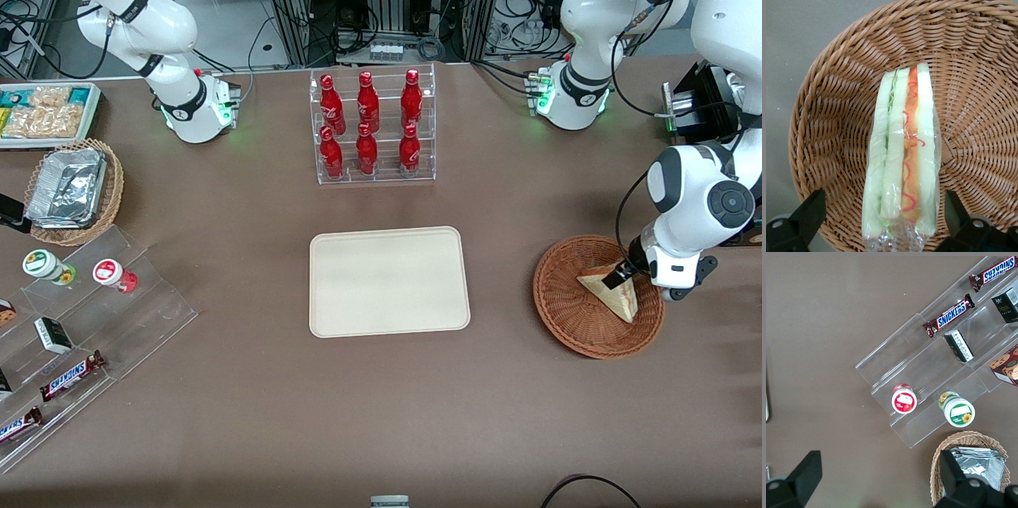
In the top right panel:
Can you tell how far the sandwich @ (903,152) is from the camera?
roughly 14.7 cm
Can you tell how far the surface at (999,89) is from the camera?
roughly 21.2 cm
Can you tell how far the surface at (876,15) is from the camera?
roughly 17.1 cm
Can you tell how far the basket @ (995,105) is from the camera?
roughly 21.4 cm
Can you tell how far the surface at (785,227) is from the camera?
roughly 10.5 cm
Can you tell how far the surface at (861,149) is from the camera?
roughly 23.8 cm
